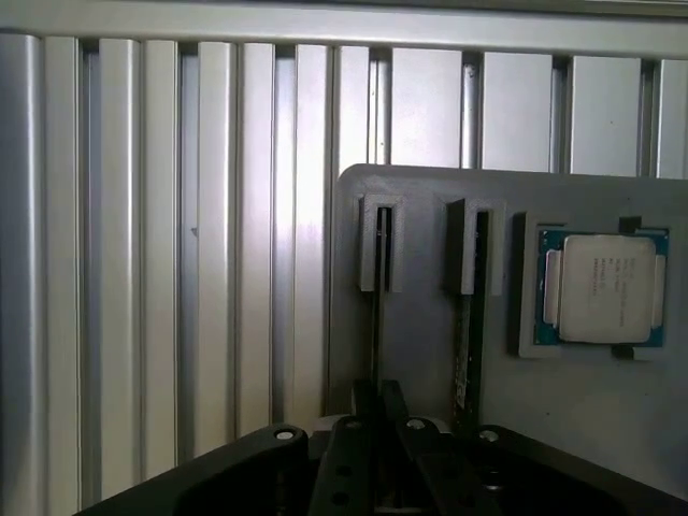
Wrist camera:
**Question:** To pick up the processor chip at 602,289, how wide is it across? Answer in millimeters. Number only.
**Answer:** 50

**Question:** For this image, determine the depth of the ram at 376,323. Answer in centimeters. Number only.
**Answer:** 16.8

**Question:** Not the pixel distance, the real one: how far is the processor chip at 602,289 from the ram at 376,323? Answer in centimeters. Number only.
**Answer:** 8.9

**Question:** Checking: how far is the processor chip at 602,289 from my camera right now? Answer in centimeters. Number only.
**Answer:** 16.3

